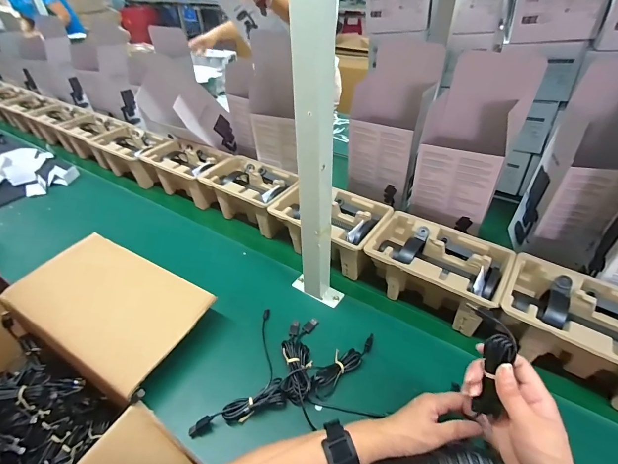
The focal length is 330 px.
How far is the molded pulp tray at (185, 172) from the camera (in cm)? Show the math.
Endpoints: (140, 158), (231, 155)
Real span: about 25.5 cm
Apparent span = sqrt((231 - 140)^2 + (158 - 155)^2) = 91 px
Distance = focal length * real span / apparent span = 330 * 25.5 / 91 = 92.5 cm
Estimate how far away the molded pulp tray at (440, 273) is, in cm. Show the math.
Endpoints: (365, 246), (501, 298)
Real span: about 27.2 cm
Apparent span = sqrt((501 - 365)^2 + (298 - 246)^2) = 146 px
Distance = focal length * real span / apparent span = 330 * 27.2 / 146 = 61.5 cm
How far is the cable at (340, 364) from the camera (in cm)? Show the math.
Endpoints: (312, 392), (372, 333)
Real span: about 13.4 cm
Apparent span = sqrt((372 - 312)^2 + (392 - 333)^2) = 84 px
Distance = focal length * real span / apparent span = 330 * 13.4 / 84 = 52.6 cm
